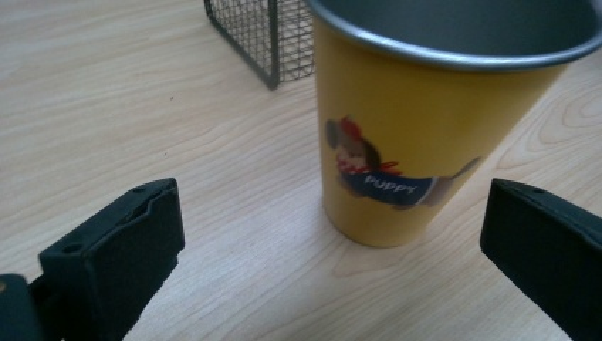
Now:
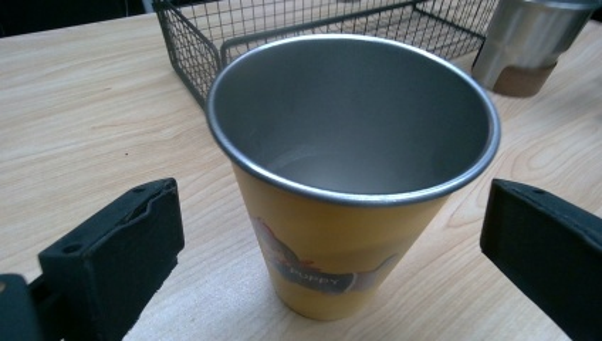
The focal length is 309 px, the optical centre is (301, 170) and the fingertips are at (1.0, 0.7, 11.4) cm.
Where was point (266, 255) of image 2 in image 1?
[331, 174]
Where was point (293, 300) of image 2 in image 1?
[351, 225]
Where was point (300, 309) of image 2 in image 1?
[357, 235]
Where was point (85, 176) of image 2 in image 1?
[135, 118]
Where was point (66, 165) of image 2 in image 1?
[115, 108]
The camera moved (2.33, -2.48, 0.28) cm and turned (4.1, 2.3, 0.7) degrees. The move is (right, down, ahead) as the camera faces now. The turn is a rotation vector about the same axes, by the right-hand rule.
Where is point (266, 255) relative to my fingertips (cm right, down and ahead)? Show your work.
In image 1: (331, 174)
Lens distortion: small
With the camera's turn undone = (331, 174) rotated by (-4.1, -2.3, -0.7) degrees = (319, 196)
Shift in y = 196 - 255 = -59 px
Pixels from centre = 196 - 170 = 26 px
Depth = (focal length × move down - pixels from centre × move ahead) / shift = (309 × (-2.48) - 26 × 0.28) / (-59) = (-766.32 - 7.28) / (-59) = -773.6 / (-59) = 13.1 cm
Right of the camera = (x - centre x) × depth / focal length = (266 - 301) × 13.1 / 309 = -1.5 cm
Down from the camera = (y - centre y) × depth / focal length = (255 - 170) × 13.1 / 309 = 3.6 cm
From the fingertips = (right, down, depth) - fingertips = (-1.5, 3.6, 13.1) - (1.0, 0.7, 11.4) = (-2.5, 2.9, 1.7) cm
Between the fingers? no
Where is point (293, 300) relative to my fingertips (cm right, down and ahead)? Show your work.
In image 1: (351, 225)
Lens distortion: small
With the camera's turn undone = (351, 225) rotated by (-4.1, -2.3, -0.7) degrees = (340, 247)
Shift in y = 247 - 300 = -53 px
Pixels from centre = 247 - 170 = 77 px
Depth = (focal length × move down - pixels from centre × move ahead) / shift = (309 × (-2.48) - 77 × 0.28) / (-53) = (-766.32 - 21.56) / (-53) = -787.88 / (-53) = 14.9 cm
Right of the camera = (x - centre x) × depth / focal length = (293 - 301) × 14.9 / 309 = -0.4 cm
Down from the camera = (y - centre y) × depth / focal length = (300 - 170) × 14.9 / 309 = 6.3 cm
From the fingertips = (right, down, depth) - fingertips = (-0.4, 6.3, 14.9) - (1.0, 0.7, 11.4) = (-1.4, 5.6, 3.5) cm
Between the fingers? no
